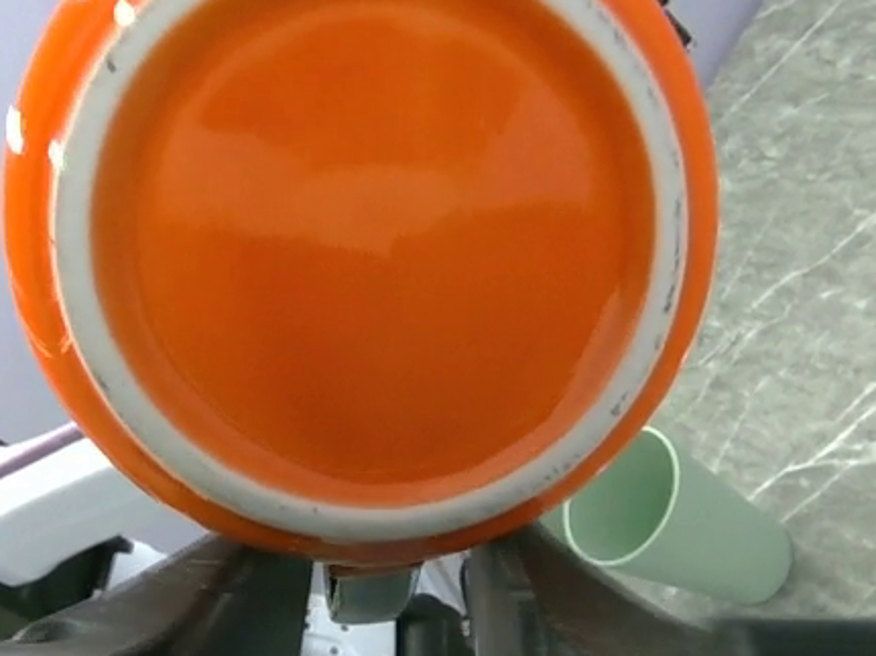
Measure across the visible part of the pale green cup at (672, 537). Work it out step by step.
True size ≈ 7.4 cm
Edges: (642, 577), (719, 477)
Size in the image = √((719 - 642)² + (577 - 477)²) = 126 px
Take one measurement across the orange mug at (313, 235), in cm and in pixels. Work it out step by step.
True size ≈ 8.5 cm
Edges: (5, 235), (714, 235)
Size in the image = 714 - 5 = 709 px
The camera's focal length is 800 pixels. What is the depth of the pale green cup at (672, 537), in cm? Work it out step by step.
Depth = focal length × true size / size in the image = 800 × 7.4 / 126 = 47.0 cm
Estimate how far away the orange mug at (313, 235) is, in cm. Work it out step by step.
Depth = focal length × true size / size in the image = 800 × 8.5 / 709 = 9.6 cm
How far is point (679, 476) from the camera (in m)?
0.434
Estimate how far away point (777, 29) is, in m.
0.736
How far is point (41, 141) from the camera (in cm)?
8.7
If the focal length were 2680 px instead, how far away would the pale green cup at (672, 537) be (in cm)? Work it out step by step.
Depth = focal length × true size / size in the image = 2680 × 7.4 / 126 = 157.4 cm
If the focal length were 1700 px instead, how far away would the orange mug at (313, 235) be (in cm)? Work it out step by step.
Depth = focal length × true size / size in the image = 1700 × 8.5 / 709 = 20.4 cm
